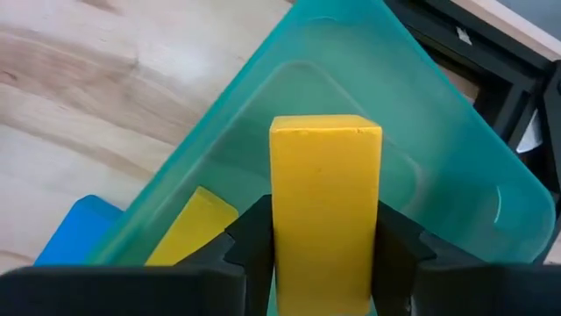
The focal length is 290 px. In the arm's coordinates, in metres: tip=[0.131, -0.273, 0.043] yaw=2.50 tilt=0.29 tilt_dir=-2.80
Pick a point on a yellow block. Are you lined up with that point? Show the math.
Yellow block: pixel (324, 193)
Where the gripper would land: (312, 208)
Error right in the image ~ -0.005 m (as if seen from straight overhead; perspective puts the point's pixel right of the landing spot)
Error up in the image ~ 0.013 m
Image right, in the arm's axes = (cos(yaw), sin(yaw)) = (cos(2.50), sin(2.50)) = (-0.801, 0.598)
Image up, in the arm's axes = (-sin(yaw), cos(yaw)) = (-0.598, -0.801)
Move = error right * image right + error up * image up = -0.005 * (-0.801, 0.598) + 0.013 * (-0.598, -0.801) = (-0.004, -0.013) m
Target = tip + move = (0.131, -0.273) + (-0.004, -0.013) = (0.127, -0.286) m
Distance to move = sqrt((-0.004)**2 + (-0.013)**2) = 0.014 m
Lined up (within 0.02 m)? 0.014 < 0.02, so yes
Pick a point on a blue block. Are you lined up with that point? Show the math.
Blue block: pixel (74, 232)
Where the gripper would land: (312, 208)
Error right in the image ~ -0.102 m
Error up in the image ~ -0.017 m
Image right, in the arm's axes = (cos(yaw), sin(yaw)) = (cos(2.50), sin(2.50)) = (-0.801, 0.598)
Image up, in the arm's axes = (-sin(yaw), cos(yaw)) = (-0.598, -0.801)
Move = error right * image right + error up * image up = -0.102 * (-0.801, 0.598) + (-0.017) * (-0.598, -0.801) = (0.092, -0.047) m
Target = tip + move = (0.131, -0.273) + (0.092, -0.047) = (0.223, -0.320) m
Distance to move = sqrt(0.092**2 + (-0.047)**2) = 0.103 m
Lined up (within 0.02 m)? 0.103 >= 0.02, so no
